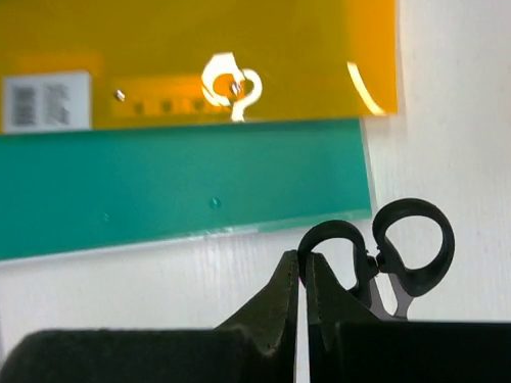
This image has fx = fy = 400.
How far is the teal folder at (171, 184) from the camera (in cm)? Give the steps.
Physical size ≈ 8.2 cm
Edge pixels: (169, 128), (173, 238)
Apparent size = √((173 - 169)² + (238 - 128)²) = 110 px
Depth = focal length · physical size / apparent size = 400 · 8.2 / 110 = 29.8 cm
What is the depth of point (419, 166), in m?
0.303
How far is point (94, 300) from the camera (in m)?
0.323
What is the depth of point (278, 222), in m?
0.299
